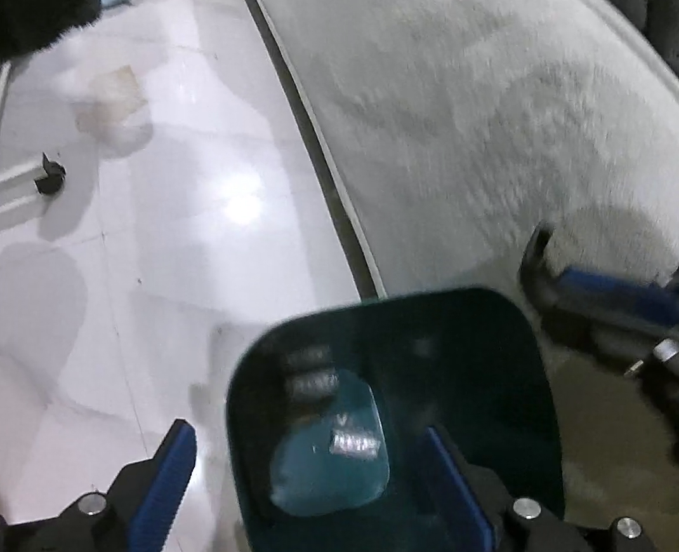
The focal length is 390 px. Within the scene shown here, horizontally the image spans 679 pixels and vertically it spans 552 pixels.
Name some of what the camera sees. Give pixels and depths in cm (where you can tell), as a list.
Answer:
- caster (50, 180): 42.9 cm
- grey bed (469, 65): 25.7 cm
- dark teal bin (437, 351)

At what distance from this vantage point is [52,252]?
1.397 feet

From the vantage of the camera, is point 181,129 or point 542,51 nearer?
point 542,51

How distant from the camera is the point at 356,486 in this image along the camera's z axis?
17.11 inches

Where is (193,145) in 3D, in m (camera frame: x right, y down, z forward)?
(-0.217, -0.206, 0.546)

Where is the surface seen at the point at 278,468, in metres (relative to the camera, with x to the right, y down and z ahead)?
(-0.070, 0.225, 0.415)

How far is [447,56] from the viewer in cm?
27.3

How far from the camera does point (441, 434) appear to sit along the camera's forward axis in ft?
0.329

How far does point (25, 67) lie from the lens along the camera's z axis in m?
0.509

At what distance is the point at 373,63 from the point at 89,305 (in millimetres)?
438

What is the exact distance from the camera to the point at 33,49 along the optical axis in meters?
0.217

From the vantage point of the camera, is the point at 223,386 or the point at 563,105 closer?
the point at 563,105

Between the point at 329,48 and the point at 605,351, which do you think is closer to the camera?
the point at 605,351

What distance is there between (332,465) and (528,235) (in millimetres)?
350

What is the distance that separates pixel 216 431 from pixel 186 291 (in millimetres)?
180

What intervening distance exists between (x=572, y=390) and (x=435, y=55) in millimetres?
276

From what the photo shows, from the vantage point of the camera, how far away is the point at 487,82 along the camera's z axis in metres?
0.246

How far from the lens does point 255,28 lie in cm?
69.0
